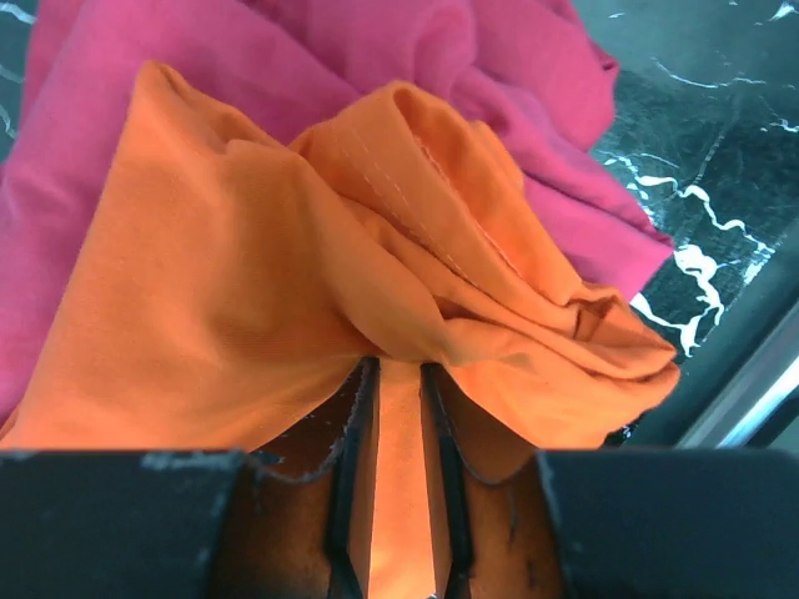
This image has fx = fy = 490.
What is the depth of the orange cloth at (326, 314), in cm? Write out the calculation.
Real size ≈ 16.5 cm
Endpoints: (94, 221), (610, 429)
Apparent size = √((610 - 94)² + (429 - 221)²) = 556 px
Depth = focal length × real size / apparent size = 490 × 16.5 / 556 = 14.5 cm
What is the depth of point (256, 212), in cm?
12.9
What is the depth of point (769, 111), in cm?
18.0
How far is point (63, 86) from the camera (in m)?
0.130
